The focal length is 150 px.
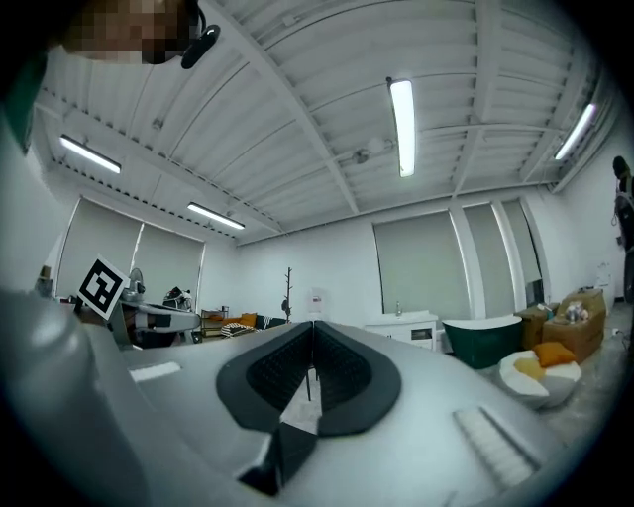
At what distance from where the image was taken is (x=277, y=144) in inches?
62.76

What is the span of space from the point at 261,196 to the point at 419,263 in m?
3.10

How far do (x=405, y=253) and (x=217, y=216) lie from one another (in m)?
3.50

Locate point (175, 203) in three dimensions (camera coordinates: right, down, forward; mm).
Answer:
(-2896, -935, 2434)

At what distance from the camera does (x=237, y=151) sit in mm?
1609

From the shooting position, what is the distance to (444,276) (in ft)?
6.89

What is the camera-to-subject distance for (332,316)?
2728 millimetres

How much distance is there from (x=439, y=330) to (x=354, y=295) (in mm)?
1638

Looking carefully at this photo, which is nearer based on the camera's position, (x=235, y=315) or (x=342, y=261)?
(x=342, y=261)

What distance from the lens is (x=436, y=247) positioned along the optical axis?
2.28 metres

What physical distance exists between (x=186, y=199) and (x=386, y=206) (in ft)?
12.79

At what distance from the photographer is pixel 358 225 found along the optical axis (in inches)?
118.60

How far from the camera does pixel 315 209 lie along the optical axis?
305.3 cm

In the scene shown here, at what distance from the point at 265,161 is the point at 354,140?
1.18 meters

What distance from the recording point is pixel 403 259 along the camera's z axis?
2.50 m

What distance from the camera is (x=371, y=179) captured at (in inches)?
87.69

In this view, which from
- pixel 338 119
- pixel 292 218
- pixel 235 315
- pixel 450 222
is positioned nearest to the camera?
pixel 338 119

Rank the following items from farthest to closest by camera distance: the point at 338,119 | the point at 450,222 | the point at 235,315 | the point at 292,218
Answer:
1. the point at 235,315
2. the point at 292,218
3. the point at 450,222
4. the point at 338,119

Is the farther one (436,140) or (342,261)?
(342,261)

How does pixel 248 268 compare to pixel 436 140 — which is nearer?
pixel 436 140

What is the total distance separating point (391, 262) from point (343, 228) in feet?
3.96

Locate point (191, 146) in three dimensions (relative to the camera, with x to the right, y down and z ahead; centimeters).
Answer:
(-155.2, -130.0, 137.3)

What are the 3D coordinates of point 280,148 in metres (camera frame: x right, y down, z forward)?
(-0.406, -1.246, 1.652)
